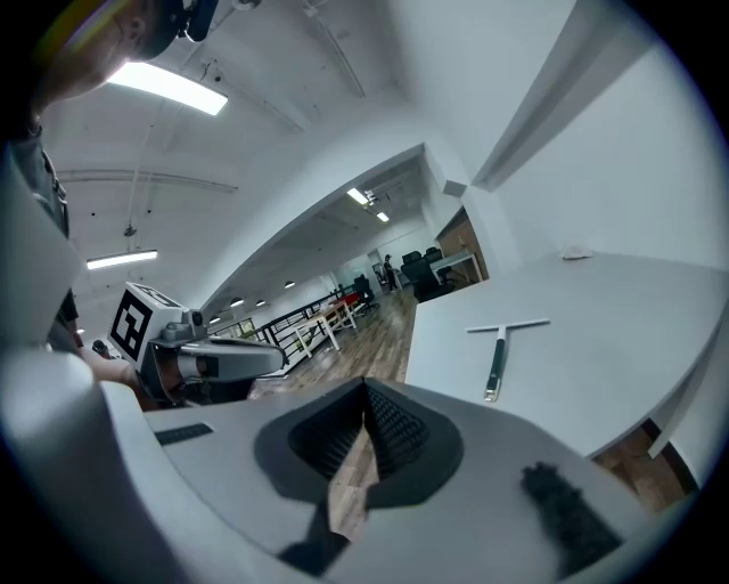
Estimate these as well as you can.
The estimated depth of the squeegee located at (501,349) from the camera is 33 cm.
From the viewpoint of this photo, the spot at (496,227) is 135 cm away.
Of the spot at (404,324) and the spot at (334,137), the more distant from the viewpoint is the spot at (404,324).
Looking at the spot at (425,311) and the spot at (455,316), the one further back is the spot at (425,311).
Comparing the spot at (365,167) and the spot at (353,298), the smaller distance from the camera belongs to the spot at (365,167).
Straight-line distance, the squeegee located at (501,349) to the spot at (455,316): 36 cm.
